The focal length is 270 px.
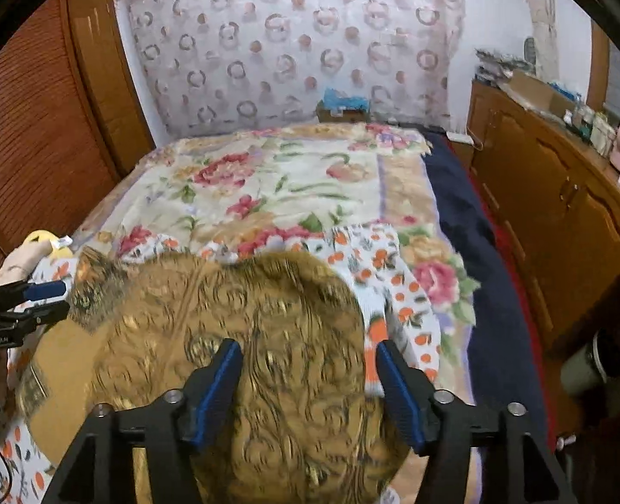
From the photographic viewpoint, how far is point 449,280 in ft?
1.646

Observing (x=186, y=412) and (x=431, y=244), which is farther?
(x=431, y=244)

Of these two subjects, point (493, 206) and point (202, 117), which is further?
point (202, 117)

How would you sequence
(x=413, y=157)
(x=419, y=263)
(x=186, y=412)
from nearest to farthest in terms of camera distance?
(x=186, y=412), (x=419, y=263), (x=413, y=157)

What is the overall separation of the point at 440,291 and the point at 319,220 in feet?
1.070

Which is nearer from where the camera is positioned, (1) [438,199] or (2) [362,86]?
(1) [438,199]

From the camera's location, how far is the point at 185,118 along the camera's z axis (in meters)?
1.768

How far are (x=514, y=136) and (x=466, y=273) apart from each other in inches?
42.20

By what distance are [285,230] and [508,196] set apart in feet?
4.075

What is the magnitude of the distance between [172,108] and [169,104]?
4.8cm

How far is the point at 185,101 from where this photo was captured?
1661mm

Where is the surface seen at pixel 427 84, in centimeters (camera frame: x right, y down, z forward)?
(74.8, -110.3, 137.3)

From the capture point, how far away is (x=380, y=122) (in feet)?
5.167

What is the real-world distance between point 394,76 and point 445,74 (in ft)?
1.134

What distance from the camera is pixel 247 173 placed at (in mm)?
884

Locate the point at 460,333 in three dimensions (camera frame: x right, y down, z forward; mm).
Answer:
(275, 143, 418)

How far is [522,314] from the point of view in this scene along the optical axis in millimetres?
412

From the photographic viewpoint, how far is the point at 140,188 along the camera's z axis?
0.927m

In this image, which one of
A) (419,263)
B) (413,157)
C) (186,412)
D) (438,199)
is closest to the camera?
(186,412)

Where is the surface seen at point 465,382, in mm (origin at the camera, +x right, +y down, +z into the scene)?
(260, 210, 355)

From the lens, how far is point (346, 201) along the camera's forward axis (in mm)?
709

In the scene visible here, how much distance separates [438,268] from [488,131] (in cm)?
134.5

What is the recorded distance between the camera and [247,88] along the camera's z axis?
159.0 cm
